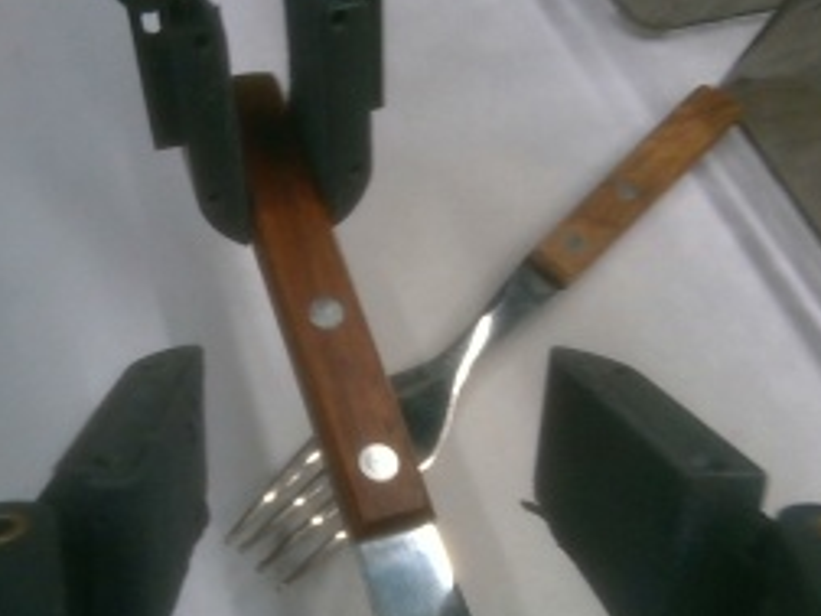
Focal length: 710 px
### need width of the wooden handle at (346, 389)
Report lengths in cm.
1.4 cm

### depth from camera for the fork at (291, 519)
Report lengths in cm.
15.6 cm

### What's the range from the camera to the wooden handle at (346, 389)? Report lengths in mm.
112 mm

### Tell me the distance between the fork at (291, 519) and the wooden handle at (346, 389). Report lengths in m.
0.055 m

